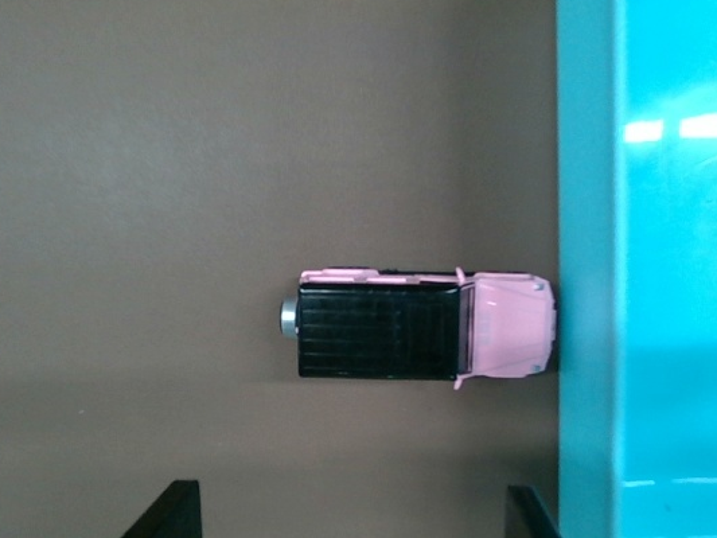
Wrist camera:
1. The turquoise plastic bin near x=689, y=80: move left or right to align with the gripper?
left
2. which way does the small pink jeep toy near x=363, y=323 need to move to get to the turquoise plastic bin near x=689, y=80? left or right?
right
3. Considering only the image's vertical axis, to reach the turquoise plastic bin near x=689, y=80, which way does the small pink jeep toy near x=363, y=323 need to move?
up
